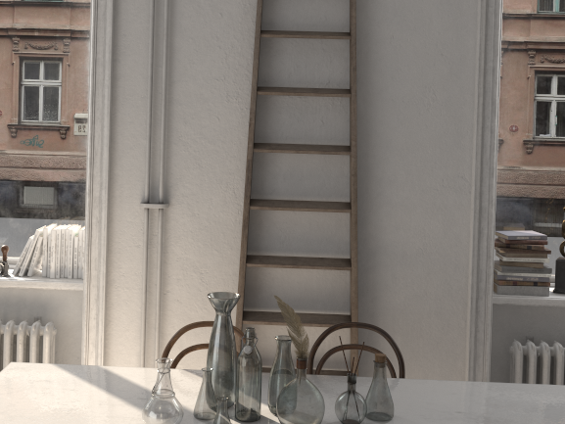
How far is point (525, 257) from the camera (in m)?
4.25
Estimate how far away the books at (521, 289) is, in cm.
425.1
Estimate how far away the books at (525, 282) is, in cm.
424.9
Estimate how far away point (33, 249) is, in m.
4.32
